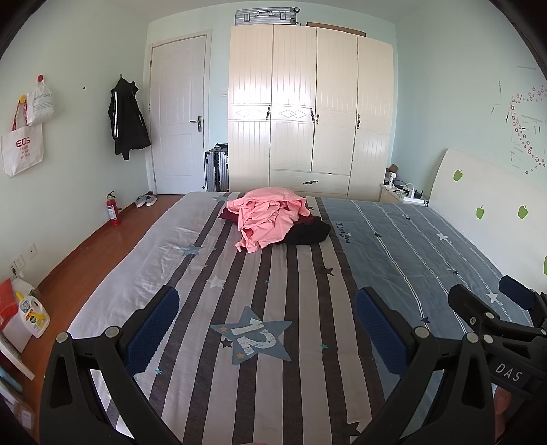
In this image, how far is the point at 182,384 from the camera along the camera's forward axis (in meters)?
0.356

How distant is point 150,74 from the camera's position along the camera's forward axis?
1.865m

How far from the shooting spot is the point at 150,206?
7.509ft

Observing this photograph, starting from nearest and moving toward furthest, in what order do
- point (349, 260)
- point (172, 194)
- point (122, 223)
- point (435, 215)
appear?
1. point (349, 260)
2. point (435, 215)
3. point (122, 223)
4. point (172, 194)

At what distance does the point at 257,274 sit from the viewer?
2.387ft

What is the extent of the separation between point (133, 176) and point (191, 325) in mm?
2367

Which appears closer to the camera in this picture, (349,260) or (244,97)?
(349,260)

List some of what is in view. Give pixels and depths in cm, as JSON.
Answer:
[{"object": "crumpled pink garment", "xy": [270, 219], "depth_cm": 87.8}, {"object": "cream wardrobe", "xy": [308, 113], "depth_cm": 169.9}, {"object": "striped grey-and-blue bed", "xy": [301, 281], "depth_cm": 70.2}, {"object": "wooden floor", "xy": [92, 260], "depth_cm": 134.2}]

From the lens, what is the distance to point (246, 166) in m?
1.943

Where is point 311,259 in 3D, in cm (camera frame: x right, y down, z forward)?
(17.6, 13.7, 81.0)

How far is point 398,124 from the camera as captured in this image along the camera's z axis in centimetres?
203.6

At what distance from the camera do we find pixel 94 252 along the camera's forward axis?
56.65 inches

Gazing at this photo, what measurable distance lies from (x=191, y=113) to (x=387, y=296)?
255.7cm

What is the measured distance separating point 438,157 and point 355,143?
85.3cm

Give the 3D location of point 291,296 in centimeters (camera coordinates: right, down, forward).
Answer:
(7.8, 22.7, 63.8)

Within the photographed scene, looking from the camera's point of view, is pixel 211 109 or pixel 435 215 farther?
pixel 211 109

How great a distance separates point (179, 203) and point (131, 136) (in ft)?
4.463

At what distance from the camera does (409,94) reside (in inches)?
66.38
